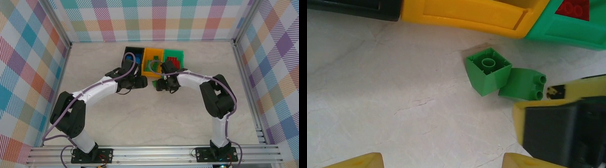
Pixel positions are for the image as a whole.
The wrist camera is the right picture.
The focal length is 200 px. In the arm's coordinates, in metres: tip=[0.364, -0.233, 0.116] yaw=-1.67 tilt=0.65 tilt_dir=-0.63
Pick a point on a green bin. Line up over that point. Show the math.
Green bin: at (565, 30)
Going straight down, the gripper lands at: (405, 137)
Error right in the picture ≈ 0.151 m
Error up in the picture ≈ 0.102 m
Picture right, in the arm's axes = (cos(yaw), sin(yaw)) = (cos(-1.67), sin(-1.67)) = (-0.099, -0.995)
Picture up, in the arm's axes = (-sin(yaw), cos(yaw)) = (0.995, -0.099)
Move = error right × picture right + error up × picture up = 0.151 × (-0.099, -0.995) + 0.102 × (0.995, -0.099) = (0.087, -0.160) m
Target = tip + move = (0.364, -0.233) + (0.087, -0.160) = (0.451, -0.393) m
Distance to move = √(0.087² + (-0.160)²) = 0.182 m
Lined up before the move (within 0.02 m)? 0.182 ≥ 0.02, so no
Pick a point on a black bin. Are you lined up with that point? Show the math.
Black bin: at (338, 2)
Going straight down, the gripper lands at: (405, 137)
Error right in the picture ≈ -0.054 m
Error up in the picture ≈ 0.100 m
Picture right, in the arm's axes = (cos(yaw), sin(yaw)) = (cos(-1.67), sin(-1.67)) = (-0.099, -0.995)
Picture up, in the arm's axes = (-sin(yaw), cos(yaw)) = (0.995, -0.099)
Move = error right × picture right + error up × picture up = -0.054 × (-0.099, -0.995) + 0.100 × (0.995, -0.099) = (0.105, 0.044) m
Target = tip + move = (0.364, -0.233) + (0.105, 0.044) = (0.469, -0.189) m
Distance to move = √(0.105² + 0.044²) = 0.114 m
Lined up (within 0.02 m)? 0.114 ≥ 0.02, so no
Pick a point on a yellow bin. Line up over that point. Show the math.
Yellow bin: at (469, 13)
Going straight down, the gripper lands at: (405, 137)
Error right in the picture ≈ 0.043 m
Error up in the picture ≈ 0.105 m
Picture right, in the arm's axes = (cos(yaw), sin(yaw)) = (cos(-1.67), sin(-1.67)) = (-0.099, -0.995)
Picture up, in the arm's axes = (-sin(yaw), cos(yaw)) = (0.995, -0.099)
Move = error right × picture right + error up × picture up = 0.043 × (-0.099, -0.995) + 0.105 × (0.995, -0.099) = (0.100, -0.053) m
Target = tip + move = (0.364, -0.233) + (0.100, -0.053) = (0.464, -0.286) m
Distance to move = √(0.100² + (-0.053)²) = 0.113 m
Lined up before the move (within 0.02 m)? 0.113 ≥ 0.02, so no
